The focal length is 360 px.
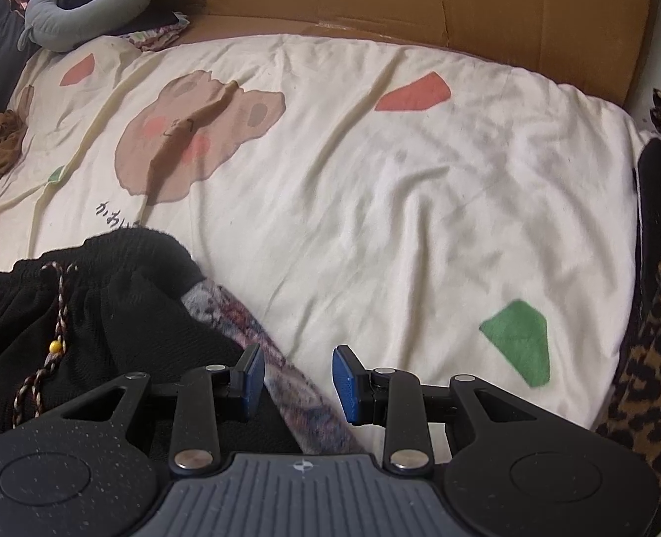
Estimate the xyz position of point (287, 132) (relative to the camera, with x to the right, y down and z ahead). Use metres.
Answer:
(-0.038, -0.127, 0.324)

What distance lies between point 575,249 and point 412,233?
122mm

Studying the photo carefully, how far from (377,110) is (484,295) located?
19.9 cm

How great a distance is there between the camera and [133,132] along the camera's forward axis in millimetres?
373

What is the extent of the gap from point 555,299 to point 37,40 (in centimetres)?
85.5

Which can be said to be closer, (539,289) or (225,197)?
(539,289)

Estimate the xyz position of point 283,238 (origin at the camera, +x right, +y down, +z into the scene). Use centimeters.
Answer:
(-3.4, -2.2, 26.9)

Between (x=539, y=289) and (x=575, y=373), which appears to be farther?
(x=539, y=289)

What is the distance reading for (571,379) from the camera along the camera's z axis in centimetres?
18.0

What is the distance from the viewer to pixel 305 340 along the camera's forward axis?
22.9cm

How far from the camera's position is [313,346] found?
227 millimetres

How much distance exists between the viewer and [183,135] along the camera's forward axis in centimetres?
34.5

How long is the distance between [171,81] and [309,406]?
447mm

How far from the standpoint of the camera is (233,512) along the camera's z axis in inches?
1.73

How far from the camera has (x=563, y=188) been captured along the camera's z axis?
242 millimetres

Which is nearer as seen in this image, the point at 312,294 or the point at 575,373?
the point at 575,373

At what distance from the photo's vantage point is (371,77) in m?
0.345

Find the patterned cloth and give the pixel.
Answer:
(259,341)
